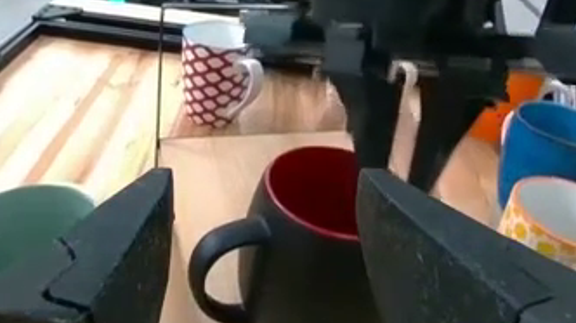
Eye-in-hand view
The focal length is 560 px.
How far must the end effector travel sideways and vertically to aim directly at the dark red mug @ (x=314, y=238)? -> right by 1.4 inches; down by 4.4 inches
Quick check: fingertips to the dark red mug @ (x=314, y=238), along the approach axis, how far? -> 5.9 inches
